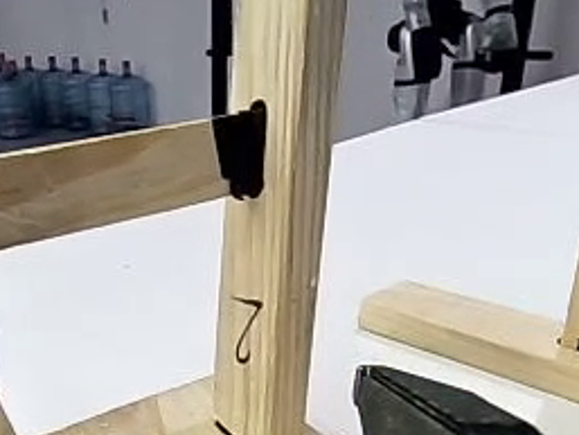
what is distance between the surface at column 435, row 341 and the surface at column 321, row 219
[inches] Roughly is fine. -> 7 in
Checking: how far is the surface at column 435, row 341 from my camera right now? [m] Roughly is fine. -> 0.36 m
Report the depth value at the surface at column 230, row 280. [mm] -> 234 mm
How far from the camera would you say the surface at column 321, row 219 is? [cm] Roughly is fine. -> 22 cm
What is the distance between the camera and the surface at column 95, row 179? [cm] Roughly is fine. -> 19 cm
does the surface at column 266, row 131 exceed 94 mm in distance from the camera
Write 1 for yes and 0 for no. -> 1
